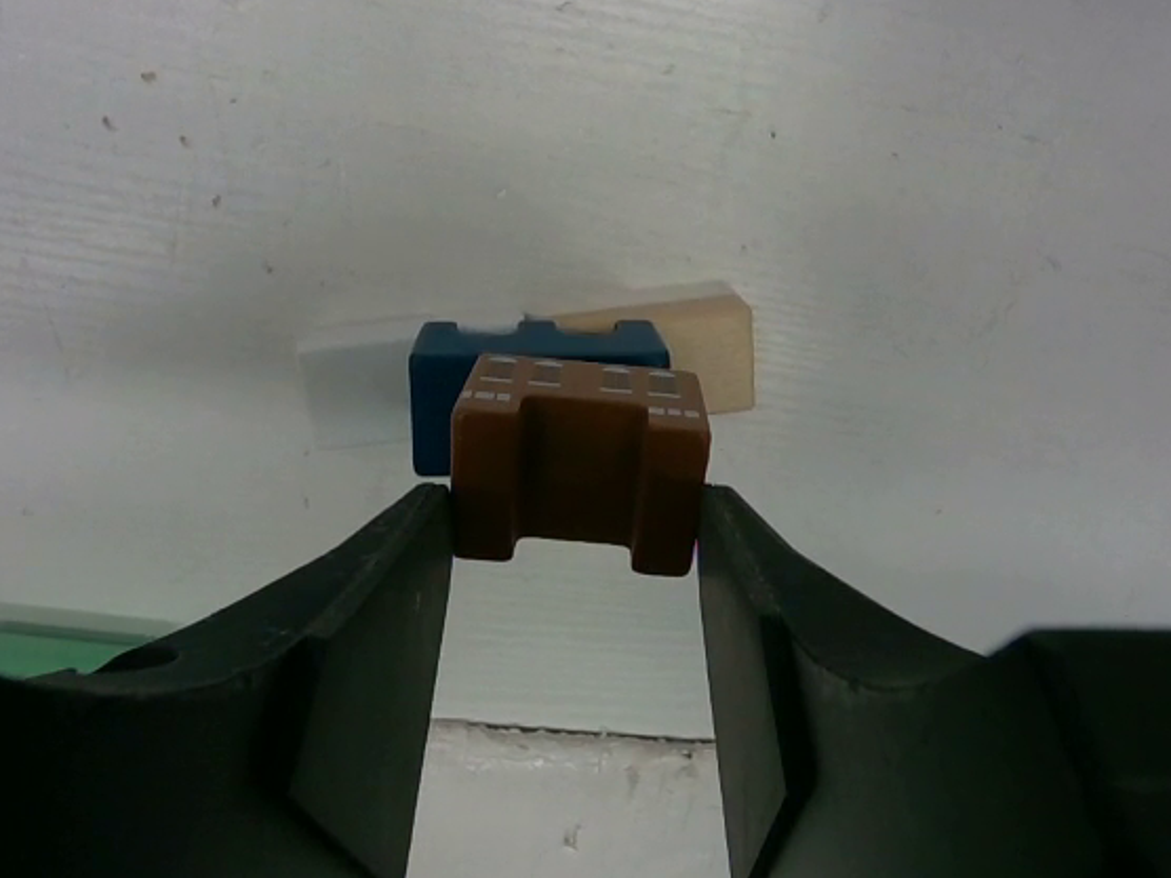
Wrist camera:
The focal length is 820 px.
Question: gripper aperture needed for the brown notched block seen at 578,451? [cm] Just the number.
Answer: 4.4

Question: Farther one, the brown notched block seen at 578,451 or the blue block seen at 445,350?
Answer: blue block

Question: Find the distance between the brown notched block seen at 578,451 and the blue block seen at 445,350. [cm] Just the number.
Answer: 5.2

